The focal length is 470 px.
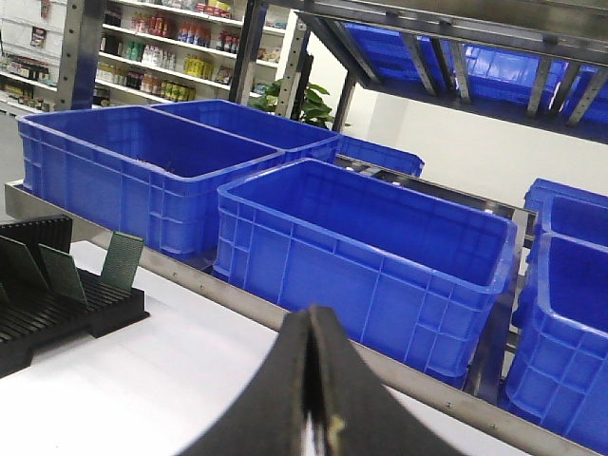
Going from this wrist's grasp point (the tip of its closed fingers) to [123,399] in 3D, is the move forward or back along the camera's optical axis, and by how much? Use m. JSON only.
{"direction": "forward", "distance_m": 0.382}

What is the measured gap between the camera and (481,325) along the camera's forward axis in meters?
0.61

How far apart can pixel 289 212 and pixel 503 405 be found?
0.52 m

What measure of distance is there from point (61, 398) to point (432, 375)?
1.470 ft

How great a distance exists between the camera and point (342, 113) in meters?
2.50

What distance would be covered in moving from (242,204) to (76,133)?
1.726ft

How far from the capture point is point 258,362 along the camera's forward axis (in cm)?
62.3

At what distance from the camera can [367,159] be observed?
230.0cm

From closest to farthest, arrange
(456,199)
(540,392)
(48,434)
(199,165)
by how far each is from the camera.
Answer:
(48,434)
(540,392)
(199,165)
(456,199)

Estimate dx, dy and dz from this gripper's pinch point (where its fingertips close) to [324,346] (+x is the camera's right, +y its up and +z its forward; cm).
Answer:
(0.2, 0.6, -2.4)

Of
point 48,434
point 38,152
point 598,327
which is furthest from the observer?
point 38,152

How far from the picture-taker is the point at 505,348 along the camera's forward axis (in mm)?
734

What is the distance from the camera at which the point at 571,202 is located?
3.491ft

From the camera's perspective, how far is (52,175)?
34.71 inches

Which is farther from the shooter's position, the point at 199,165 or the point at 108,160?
the point at 199,165

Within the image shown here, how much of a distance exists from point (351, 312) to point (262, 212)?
19.2 centimetres

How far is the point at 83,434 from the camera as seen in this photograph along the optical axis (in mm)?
441

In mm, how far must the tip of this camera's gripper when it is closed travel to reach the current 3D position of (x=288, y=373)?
34

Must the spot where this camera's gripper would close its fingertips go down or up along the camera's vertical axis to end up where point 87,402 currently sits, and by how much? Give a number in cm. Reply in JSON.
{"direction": "down", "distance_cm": 15.7}

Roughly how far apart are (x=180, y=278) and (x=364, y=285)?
324 mm

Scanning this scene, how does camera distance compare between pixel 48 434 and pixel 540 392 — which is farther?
pixel 540 392

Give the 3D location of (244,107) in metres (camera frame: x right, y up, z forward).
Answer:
(-0.169, 0.328, 1.404)

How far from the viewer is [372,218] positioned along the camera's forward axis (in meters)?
0.94

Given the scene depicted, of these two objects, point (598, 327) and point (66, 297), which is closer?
point (66, 297)

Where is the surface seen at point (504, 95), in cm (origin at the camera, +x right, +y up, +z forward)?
(90.7, 54.1, 209.7)

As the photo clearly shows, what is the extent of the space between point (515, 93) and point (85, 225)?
184.8 centimetres

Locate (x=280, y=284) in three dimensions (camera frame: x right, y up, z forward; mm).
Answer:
(-31, -102, 707)
